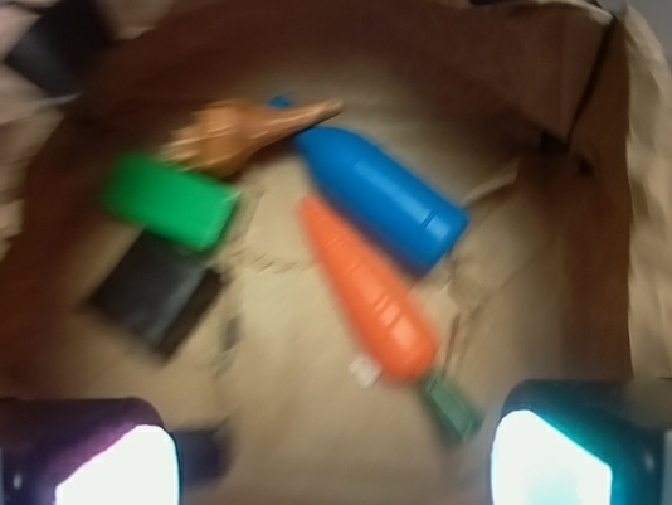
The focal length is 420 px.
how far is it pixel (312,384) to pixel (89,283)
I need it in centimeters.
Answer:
11.7 cm.
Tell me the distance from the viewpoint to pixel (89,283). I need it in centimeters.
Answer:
19.1 cm.
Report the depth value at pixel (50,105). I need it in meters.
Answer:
0.139 m.
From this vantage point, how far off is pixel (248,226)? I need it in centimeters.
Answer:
20.6 cm.
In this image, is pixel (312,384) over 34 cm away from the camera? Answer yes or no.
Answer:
No.
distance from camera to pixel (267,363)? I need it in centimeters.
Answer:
19.2 cm.
